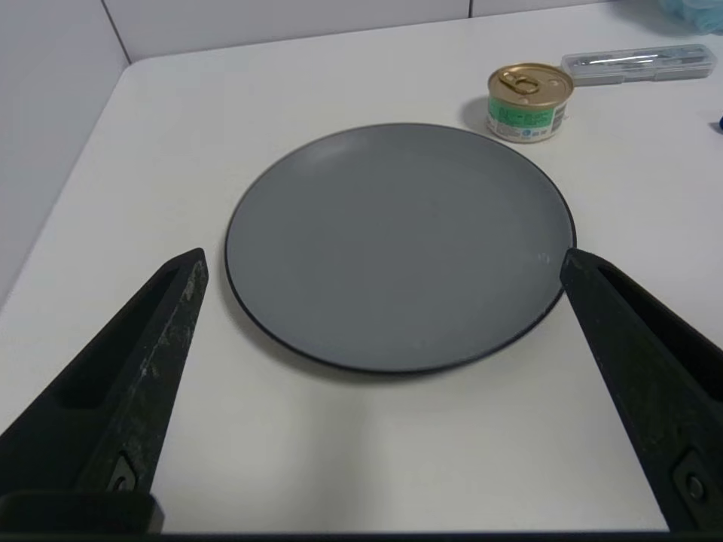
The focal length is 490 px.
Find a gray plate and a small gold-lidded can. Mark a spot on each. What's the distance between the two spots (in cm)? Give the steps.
Gray plate: at (400, 245), depth ≈ 32.7 cm
Small gold-lidded can: at (529, 102), depth ≈ 36.8 cm
Gap in the image plane ≈ 15.2 cm
Depth gap = 36.8 − 32.7 = 4.1 cm
Distance = √(gap in the image plane² + depth gap²) = √(15.2² + 4.1²) = 15.7 cm
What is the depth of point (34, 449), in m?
0.07
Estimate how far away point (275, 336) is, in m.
0.27
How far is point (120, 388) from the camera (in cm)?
7.6
